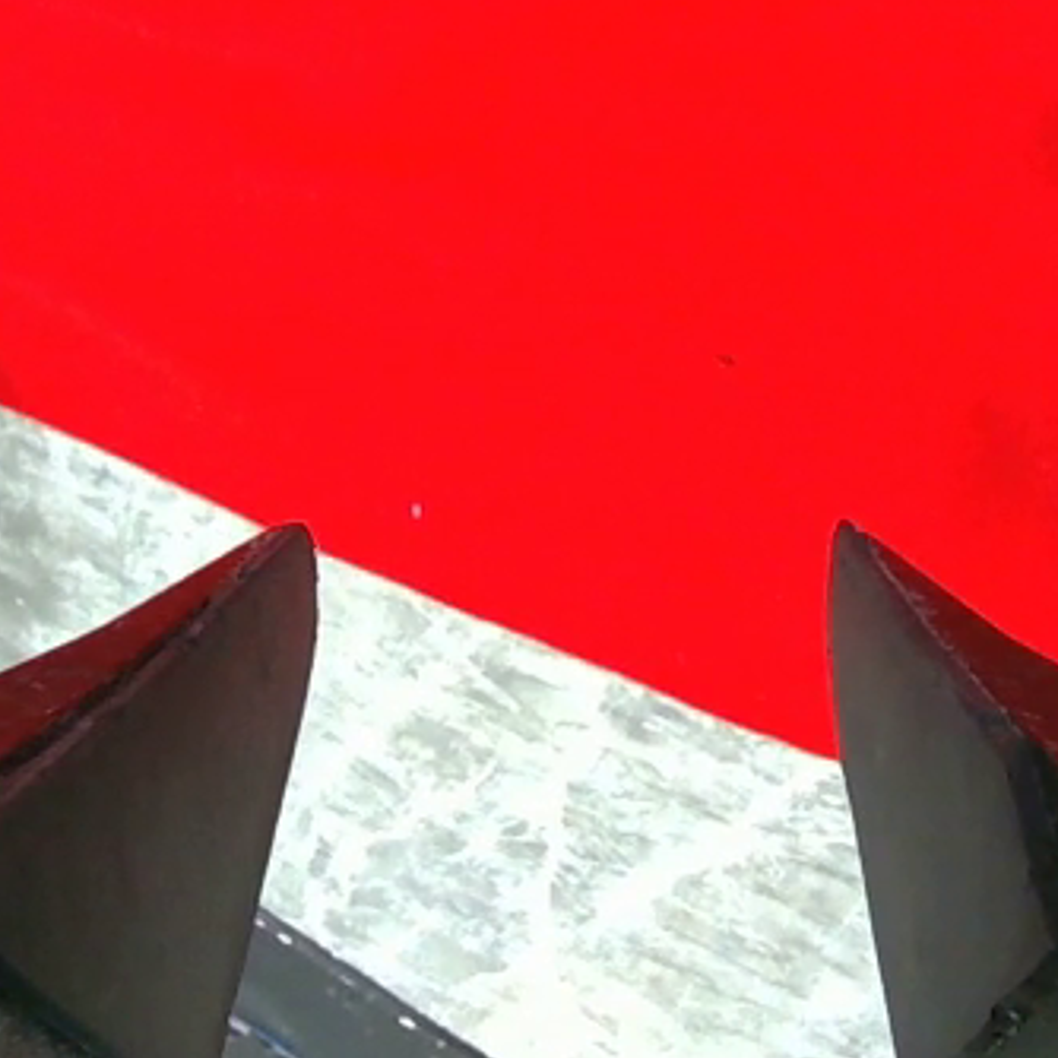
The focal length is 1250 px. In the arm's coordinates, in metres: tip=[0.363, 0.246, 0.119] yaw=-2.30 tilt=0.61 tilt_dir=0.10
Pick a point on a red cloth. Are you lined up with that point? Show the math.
Red cloth: pixel (574, 128)
Spot straight below the gripper: (840, 275)
Offset right in the image ≈ -0.055 m
Offset up in the image ≈ 0.021 m
Image right, in the arm's axes = (cos(yaw), sin(yaw)) = (cos(-2.30), sin(-2.30)) = (-0.666, -0.746)
Image up, in the arm's axes = (-sin(yaw), cos(yaw)) = (0.746, -0.666)
Move = offset right × image right + offset up × image up = -0.055 × (-0.666, -0.746) + 0.021 × (0.746, -0.666) = (0.052, 0.027) m
New position = tip + move = (0.363, 0.246) + (0.052, 0.027) = (0.415, 0.273) m
Distance to move = √(0.052² + 0.027²) = 0.059 m
Lined up (within 0.02 m)? 0.059 ≥ 0.02, so no
